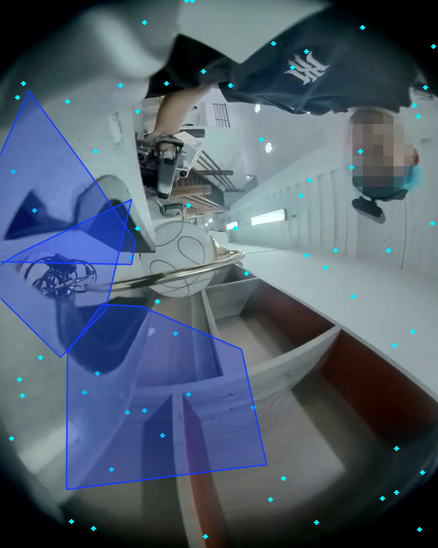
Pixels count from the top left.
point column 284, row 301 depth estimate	13 in
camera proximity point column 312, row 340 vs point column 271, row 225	point column 312, row 340
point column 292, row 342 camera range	12 in
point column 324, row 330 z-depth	8 in
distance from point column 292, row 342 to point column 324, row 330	5 in
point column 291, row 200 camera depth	79 in
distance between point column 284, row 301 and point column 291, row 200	98 in
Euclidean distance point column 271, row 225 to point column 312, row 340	121 in
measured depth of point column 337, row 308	17 in
